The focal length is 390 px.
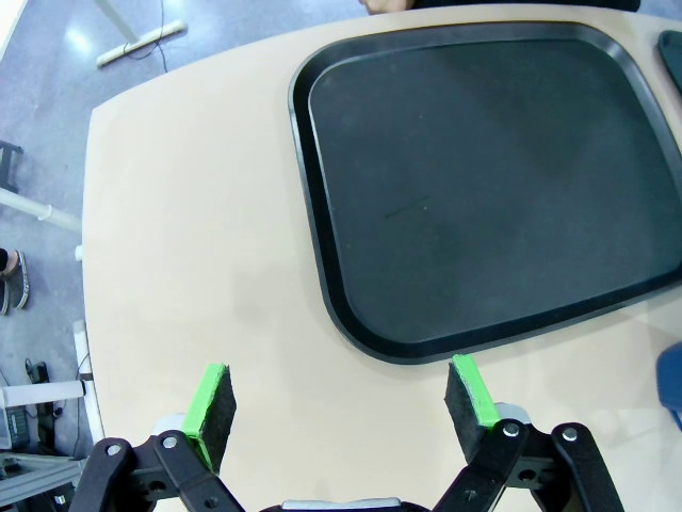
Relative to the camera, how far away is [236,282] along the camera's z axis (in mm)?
278

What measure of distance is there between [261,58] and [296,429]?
1.020ft

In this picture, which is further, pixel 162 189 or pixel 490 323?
pixel 162 189

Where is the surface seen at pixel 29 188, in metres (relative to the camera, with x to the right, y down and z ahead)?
(-1.459, -0.347, 1.364)

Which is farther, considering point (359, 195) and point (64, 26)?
point (64, 26)

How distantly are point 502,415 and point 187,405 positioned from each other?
24.4 cm

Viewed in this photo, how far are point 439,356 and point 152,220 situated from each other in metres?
0.246

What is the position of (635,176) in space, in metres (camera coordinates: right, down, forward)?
(0.253, -0.074, 0.256)

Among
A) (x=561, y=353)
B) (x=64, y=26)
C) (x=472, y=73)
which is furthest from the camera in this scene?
(x=64, y=26)

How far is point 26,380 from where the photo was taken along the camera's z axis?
1.189 m

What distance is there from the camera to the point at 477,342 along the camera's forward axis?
243mm

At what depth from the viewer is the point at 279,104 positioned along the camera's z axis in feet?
0.986

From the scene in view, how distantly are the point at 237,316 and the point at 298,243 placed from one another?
2.75 inches

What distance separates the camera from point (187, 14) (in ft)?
4.673

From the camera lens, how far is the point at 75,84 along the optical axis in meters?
1.447

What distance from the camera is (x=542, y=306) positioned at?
249 mm

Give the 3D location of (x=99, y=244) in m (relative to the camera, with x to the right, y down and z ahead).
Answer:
(-0.213, -0.016, 0.296)

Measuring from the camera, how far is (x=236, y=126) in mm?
301

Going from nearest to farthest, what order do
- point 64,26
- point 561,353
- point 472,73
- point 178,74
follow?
point 561,353, point 472,73, point 178,74, point 64,26

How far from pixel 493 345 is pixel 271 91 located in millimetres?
265

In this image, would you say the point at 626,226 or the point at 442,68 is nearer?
the point at 626,226

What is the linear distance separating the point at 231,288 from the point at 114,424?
0.160m

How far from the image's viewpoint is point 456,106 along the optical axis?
282 mm
